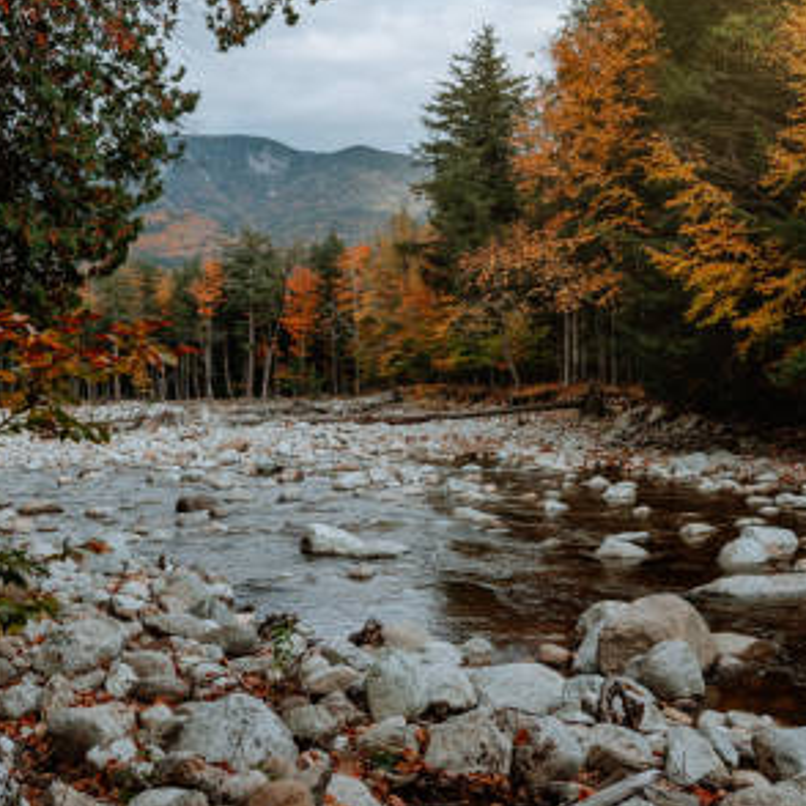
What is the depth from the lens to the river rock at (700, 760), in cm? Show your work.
Edges: (663, 767), (727, 767)
True span across the line of sight ≈ 29.9 cm
Span in pixels = 727 - 663 = 64 px
Focal length ≈ 860 px
Depth = focal length * true span / span in pixels = 860 * 29.9 / 64 = 401.8 cm
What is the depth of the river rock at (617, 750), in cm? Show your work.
Edges: (586, 757), (658, 757)
True span across the line of sight ≈ 34.4 cm
Span in pixels = 658 - 586 = 72 px
Depth = focal length * true span / span in pixels = 860 * 34.4 / 72 = 410.9 cm
